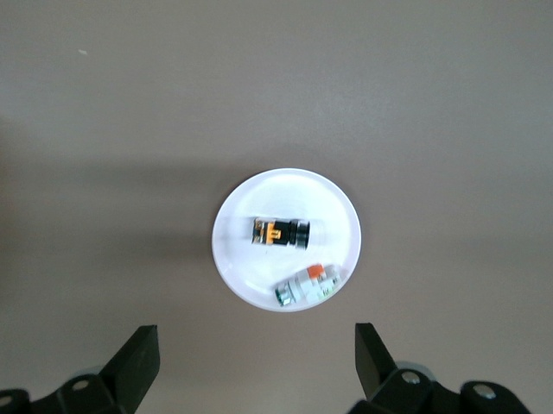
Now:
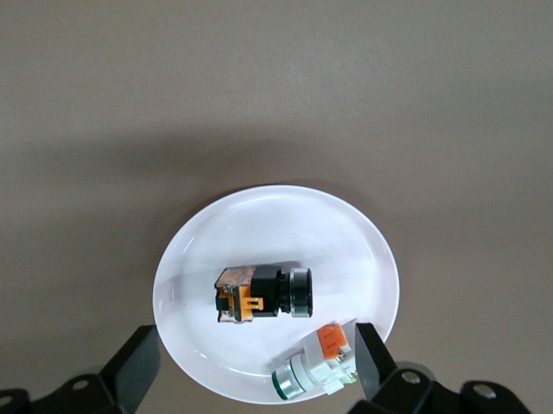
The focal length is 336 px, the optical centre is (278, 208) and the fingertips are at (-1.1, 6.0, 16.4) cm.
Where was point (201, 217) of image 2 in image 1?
[250, 182]
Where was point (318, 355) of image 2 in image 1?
[306, 278]
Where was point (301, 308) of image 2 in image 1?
[301, 242]
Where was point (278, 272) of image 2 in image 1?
[290, 221]
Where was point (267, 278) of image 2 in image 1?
[284, 221]
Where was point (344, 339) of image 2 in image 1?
[323, 270]
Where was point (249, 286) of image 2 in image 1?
[273, 224]
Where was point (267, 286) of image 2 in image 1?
[284, 225]
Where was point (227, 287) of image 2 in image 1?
[261, 223]
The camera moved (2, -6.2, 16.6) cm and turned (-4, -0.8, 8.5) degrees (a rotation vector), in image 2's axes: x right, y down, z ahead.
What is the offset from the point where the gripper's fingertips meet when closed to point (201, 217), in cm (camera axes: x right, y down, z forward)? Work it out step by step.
Match in image 1: (250, 182)
Lens distortion: small
Corrected for the turn = (250, 182) rotated by (4, 0.8, -8.5) degrees = (249, 162)
Disparity in y = 162 − 217 = -55 px
Pixels from centre = 162 − 208 = -46 px
Depth = (focal length × move down − pixels from centre × move ahead) / disparity = (336 × (-6.2) − (-46) × 16.6) / (-55) = (-2083.2 − (-763.6)) / (-55) = -1319.6 / (-55) = 24.0 cm
Right of the camera = (x − centre x) × depth / focal length = (201 − 278) × 24.0 / 336 = -5.5 cm
Down from the camera = (y − centre y) × depth / focal length = (217 − 208) × 24.0 / 336 = 0.6 cm
From the fingertips = (right, down, depth) − fingertips = (-5.5, 0.6, 24.0) − (-1.1, 6.0, 16.4) = (-4.4, -5.4, 7.6) cm
Would the fingertips close on that exact spot? no
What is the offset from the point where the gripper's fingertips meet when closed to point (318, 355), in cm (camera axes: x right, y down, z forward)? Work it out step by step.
Match in image 1: (306, 278)
Lens distortion: small
Corrected for the turn = (306, 278) rotated by (4, 0.8, -8.5) degrees = (319, 249)
Disparity in y = 249 − 355 = -106 px
Pixels from centre = 249 − 208 = 41 px
Depth = (focal length × move down − pixels from centre × move ahead) / disparity = (336 × (-6.2) − 41 × 16.6) / (-106) = (-2083.2 − 680.6) / (-106) = -2763.8 / (-106) = 26.1 cm
Right of the camera = (x − centre x) × depth / focal length = (318 − 278) × 26.1 / 336 = 3.1 cm
Down from the camera = (y − centre y) × depth / focal length = (355 − 208) × 26.1 / 336 = 11.4 cm
From the fingertips = (right, down, depth) − fingertips = (3.1, 11.4, 26.1) − (-1.1, 6.0, 16.4) = (4.2, 5.4, 9.7) cm
Would the fingertips close on that exact spot? no
